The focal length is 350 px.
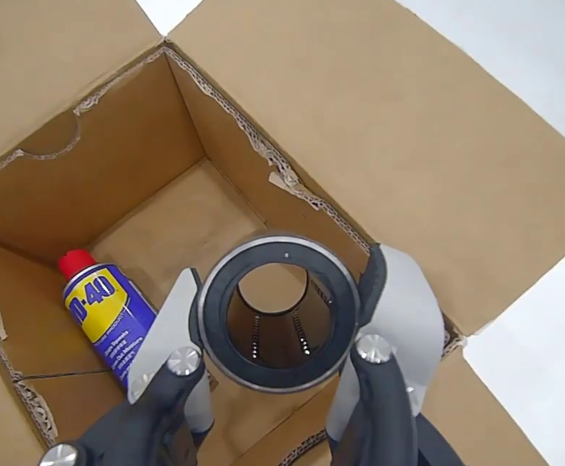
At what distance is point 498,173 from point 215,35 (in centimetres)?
21.8

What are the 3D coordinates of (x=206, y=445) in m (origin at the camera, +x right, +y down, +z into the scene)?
(-0.077, 0.211, 0.312)

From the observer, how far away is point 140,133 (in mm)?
330

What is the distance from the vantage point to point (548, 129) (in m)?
0.209

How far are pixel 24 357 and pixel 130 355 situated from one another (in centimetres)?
8.5

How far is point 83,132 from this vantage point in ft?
0.937

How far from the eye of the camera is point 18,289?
27.1 cm

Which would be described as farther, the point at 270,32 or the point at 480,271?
the point at 270,32

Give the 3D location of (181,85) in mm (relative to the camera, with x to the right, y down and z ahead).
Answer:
(-91, -129, 312)

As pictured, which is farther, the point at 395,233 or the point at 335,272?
the point at 395,233

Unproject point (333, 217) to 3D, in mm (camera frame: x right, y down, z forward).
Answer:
(32, -9, 229)

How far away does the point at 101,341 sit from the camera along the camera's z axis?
11.39 inches

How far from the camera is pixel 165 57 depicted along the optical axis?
0.292m

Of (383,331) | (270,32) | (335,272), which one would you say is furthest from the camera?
(270,32)

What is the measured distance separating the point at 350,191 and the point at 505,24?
1.593 meters

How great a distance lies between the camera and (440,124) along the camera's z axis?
0.722 feet

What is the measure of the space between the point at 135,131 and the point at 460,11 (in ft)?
5.063

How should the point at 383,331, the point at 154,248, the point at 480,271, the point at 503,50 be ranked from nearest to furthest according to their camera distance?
the point at 383,331 < the point at 480,271 < the point at 154,248 < the point at 503,50

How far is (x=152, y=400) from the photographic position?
7.5 centimetres

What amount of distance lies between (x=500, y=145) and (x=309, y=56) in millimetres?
136

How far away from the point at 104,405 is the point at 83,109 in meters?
0.239

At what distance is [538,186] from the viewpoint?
204 millimetres

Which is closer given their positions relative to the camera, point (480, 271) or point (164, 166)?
point (480, 271)
